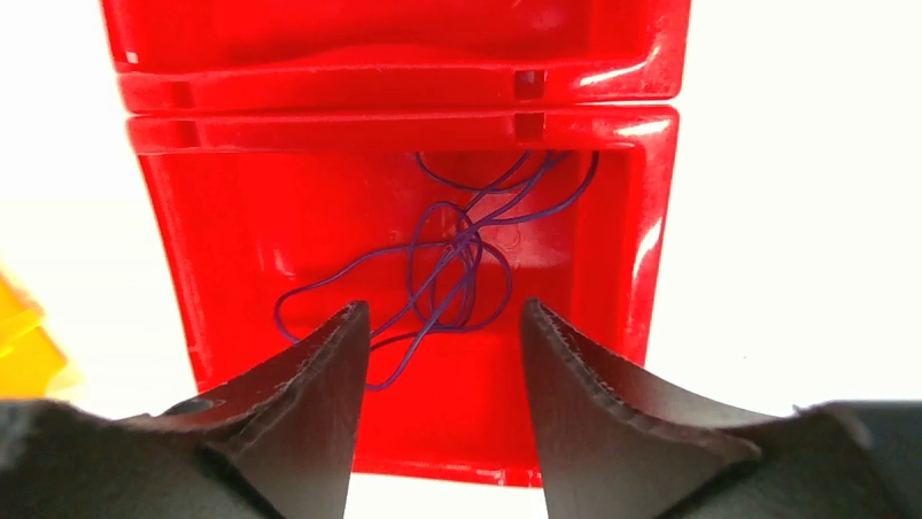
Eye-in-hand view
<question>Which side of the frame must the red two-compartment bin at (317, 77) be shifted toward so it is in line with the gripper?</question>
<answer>right</answer>
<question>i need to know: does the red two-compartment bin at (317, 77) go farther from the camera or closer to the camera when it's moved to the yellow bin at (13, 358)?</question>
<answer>farther</answer>
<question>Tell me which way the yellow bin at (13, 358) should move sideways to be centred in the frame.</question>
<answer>right</answer>
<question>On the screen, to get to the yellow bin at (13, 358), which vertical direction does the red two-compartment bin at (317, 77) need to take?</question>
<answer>down</answer>
